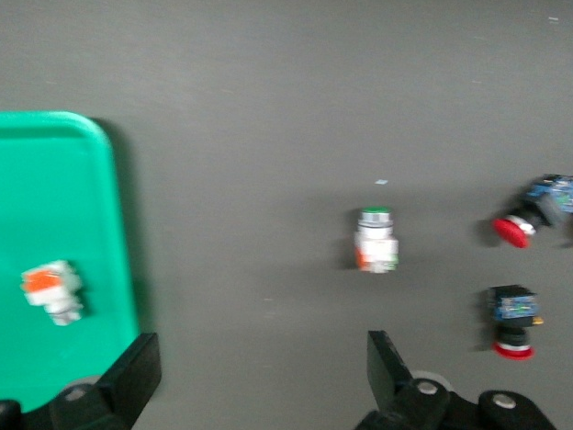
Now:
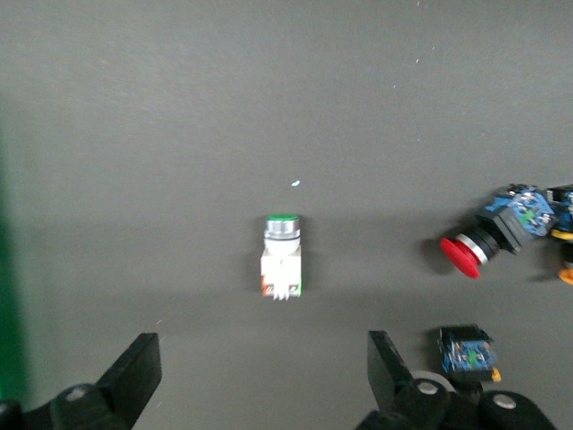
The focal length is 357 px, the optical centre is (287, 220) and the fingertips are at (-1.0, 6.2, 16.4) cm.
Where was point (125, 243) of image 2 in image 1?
[241, 238]
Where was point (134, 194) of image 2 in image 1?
[250, 197]
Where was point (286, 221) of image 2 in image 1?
[379, 213]
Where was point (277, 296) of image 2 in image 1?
[372, 270]
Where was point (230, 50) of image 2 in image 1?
[330, 78]
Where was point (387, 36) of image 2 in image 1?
[452, 64]
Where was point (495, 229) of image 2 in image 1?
[536, 210]
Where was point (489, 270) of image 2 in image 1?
[534, 241]
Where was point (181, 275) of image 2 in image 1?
[289, 259]
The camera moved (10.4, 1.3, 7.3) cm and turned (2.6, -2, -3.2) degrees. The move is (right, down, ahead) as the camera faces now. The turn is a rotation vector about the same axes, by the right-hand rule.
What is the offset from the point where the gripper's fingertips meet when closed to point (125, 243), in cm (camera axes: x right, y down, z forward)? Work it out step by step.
Match in image 1: (241, 238)
Lens distortion: small
With the camera's turn undone = (241, 238) rotated by (-2.6, 2, 3.2) degrees = (252, 252)
Disparity in x = 252 − 125 = 127 px
Pixels from centre = 252 − 287 = -35 px
Depth = (focal length × move right − pixels from centre × move ahead) / disparity = (357 × 10.4 − (-35) × 7.3) / 127 = (3712.8 − (-255.5)) / 127 = 3968.3 / 127 = 31.2 cm
Right of the camera = (x − centre x) × depth / focal length = (125 − 287) × 31.2 / 357 = -14.2 cm
Down from the camera = (y − centre y) × depth / focal length = (243 − 220) × 31.2 / 357 = 2.0 cm
Offset = (right, down, depth) − fingertips = (-14.2, 2.0, 31.2) − (-1.0, 6.2, 16.4) = (-13.2, -4.2, 14.8) cm
Would closing now pinch that exact spot? no
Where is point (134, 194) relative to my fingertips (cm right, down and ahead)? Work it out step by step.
Match in image 1: (250, 197)
Lens distortion: small
With the camera's turn undone = (250, 197) rotated by (-2.6, 2, 3.2) degrees = (263, 212)
Disparity in x = 263 − 134 = 129 px
Pixels from centre = 263 − 287 = -24 px
Depth = (focal length × move right − pixels from centre × move ahead) / disparity = (357 × 10.4 − (-24) × 7.3) / 129 = (3712.8 − (-175.2)) / 129 = 3888 / 129 = 30.1 cm
Right of the camera = (x − centre x) × depth / focal length = (134 − 287) × 30.1 / 357 = -12.9 cm
Down from the camera = (y − centre y) × depth / focal length = (194 − 220) × 30.1 / 357 = -2.2 cm
Offset = (right, down, depth) − fingertips = (-12.9, -2.2, 30.1) − (-1.0, 6.2, 16.4) = (-11.9, -8.4, 13.7) cm
Would closing now pinch that exact spot? no
